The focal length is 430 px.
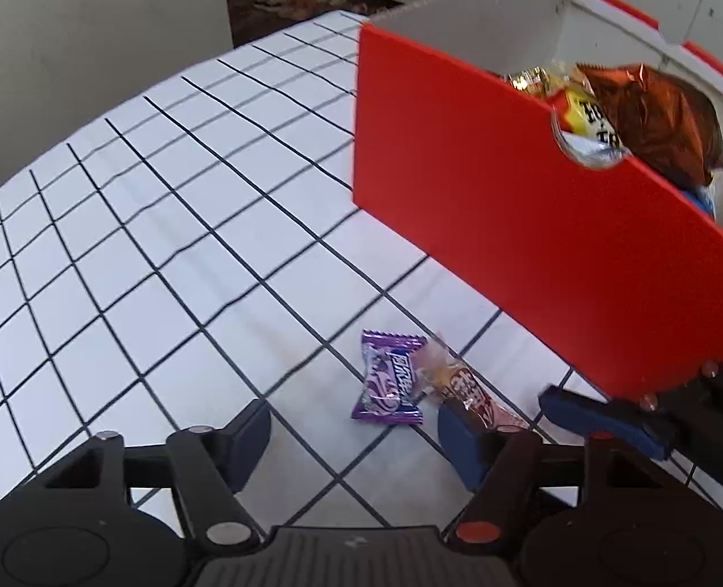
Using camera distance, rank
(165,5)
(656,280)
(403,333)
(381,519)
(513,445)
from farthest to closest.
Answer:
1. (165,5)
2. (403,333)
3. (381,519)
4. (656,280)
5. (513,445)

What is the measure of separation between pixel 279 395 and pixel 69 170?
0.239m

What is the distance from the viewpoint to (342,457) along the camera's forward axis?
16.4 cm

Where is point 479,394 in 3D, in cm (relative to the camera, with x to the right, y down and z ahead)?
(4.8, 4.1, 16.7)

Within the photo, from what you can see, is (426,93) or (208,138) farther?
(208,138)

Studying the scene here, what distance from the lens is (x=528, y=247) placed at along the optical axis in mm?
170

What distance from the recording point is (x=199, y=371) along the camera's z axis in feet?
0.593

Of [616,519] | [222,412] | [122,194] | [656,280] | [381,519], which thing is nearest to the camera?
[616,519]

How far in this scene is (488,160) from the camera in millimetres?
156

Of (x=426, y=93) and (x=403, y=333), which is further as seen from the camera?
(x=403, y=333)

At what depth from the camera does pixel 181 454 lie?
8.3cm

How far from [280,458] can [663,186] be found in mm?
174

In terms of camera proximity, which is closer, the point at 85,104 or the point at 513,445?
the point at 513,445

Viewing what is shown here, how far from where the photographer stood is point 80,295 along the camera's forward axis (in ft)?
0.650

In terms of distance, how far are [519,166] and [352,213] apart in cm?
10.8

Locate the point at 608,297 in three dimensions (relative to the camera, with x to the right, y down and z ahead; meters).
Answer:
(0.100, 0.001, 0.152)

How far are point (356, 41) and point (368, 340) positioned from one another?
308mm

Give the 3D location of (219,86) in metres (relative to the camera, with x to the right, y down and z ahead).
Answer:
(-0.115, -0.170, 0.305)

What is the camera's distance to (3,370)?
0.558ft

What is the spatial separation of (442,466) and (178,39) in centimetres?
112.3

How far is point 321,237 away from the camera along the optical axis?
0.735ft

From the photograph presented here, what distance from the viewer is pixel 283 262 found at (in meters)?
0.214

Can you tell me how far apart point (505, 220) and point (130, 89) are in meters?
1.047
